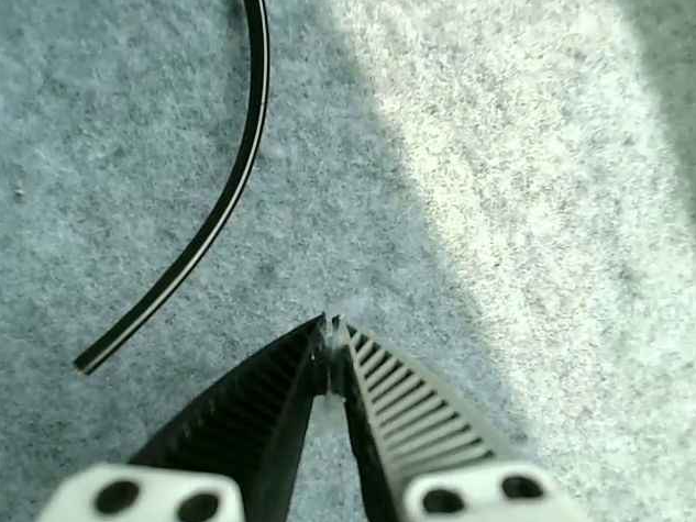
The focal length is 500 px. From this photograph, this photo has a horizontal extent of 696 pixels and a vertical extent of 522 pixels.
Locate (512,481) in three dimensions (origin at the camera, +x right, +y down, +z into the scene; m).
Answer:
(0.025, 0.034, 0.076)

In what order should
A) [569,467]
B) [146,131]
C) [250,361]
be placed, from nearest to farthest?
[250,361]
[146,131]
[569,467]

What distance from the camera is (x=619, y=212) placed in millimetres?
163

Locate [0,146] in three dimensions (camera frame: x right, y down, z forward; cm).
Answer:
(-8.9, -2.9, 12.8)

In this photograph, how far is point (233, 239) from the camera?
14.5 cm

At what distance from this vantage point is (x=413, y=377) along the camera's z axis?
10.4 centimetres

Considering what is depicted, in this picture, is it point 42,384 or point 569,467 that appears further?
point 569,467

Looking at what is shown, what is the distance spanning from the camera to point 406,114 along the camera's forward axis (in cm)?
14.2

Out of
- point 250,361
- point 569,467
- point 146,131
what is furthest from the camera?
point 569,467

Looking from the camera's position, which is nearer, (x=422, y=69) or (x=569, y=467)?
(x=422, y=69)

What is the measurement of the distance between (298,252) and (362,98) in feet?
0.157

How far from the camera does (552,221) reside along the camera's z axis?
0.525 feet

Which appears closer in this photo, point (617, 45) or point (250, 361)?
point (250, 361)

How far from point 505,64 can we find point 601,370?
0.376ft

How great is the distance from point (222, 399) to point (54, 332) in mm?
76

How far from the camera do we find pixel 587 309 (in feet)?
0.567

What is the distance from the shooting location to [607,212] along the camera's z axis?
0.163 meters

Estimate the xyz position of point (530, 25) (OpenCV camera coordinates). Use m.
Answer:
(0.051, -0.066, 0.141)

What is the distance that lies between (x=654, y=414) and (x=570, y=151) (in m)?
0.113

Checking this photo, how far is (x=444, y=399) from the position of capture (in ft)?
0.320

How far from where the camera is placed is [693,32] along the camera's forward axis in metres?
0.149

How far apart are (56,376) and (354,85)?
0.122 m
